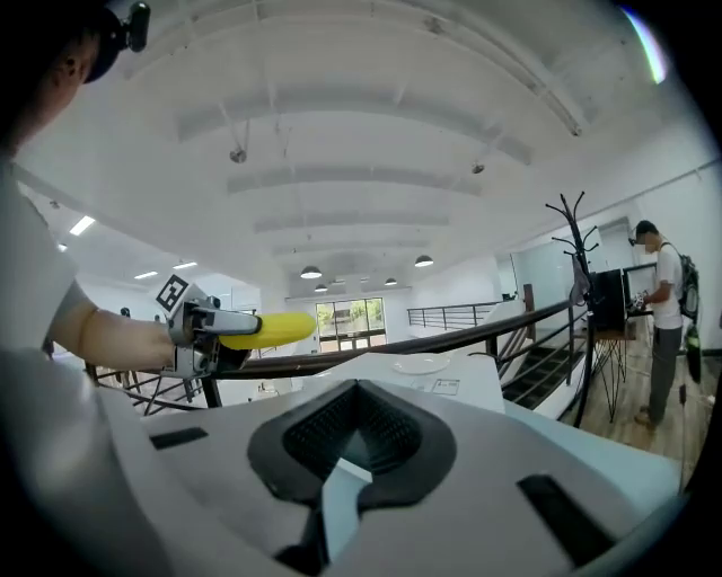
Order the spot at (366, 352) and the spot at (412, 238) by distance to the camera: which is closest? Closer: the spot at (366, 352)
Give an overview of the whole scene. The view is a wide fisheye shot of a bright indoor space with white walls, a beamed white ceiling and hanging lamps. A person at the left has a gripper device at their hand with a long yellow object in it, while another person wearing a cap and a backpack stands at the right near a black coat stand. Dark railings run across the middle, and the gripper's own dark jaws are at the bottom.
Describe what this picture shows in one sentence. A fisheye view from a gripper's camera shows a bright white room with a railing, where one person at the left has a device holding a yellow object and another person stands at the right.
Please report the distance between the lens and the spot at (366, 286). I'd estimate 7.08 meters.
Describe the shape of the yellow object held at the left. Long with a rounded end
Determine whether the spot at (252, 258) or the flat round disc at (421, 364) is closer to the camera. Going with the flat round disc at (421, 364).
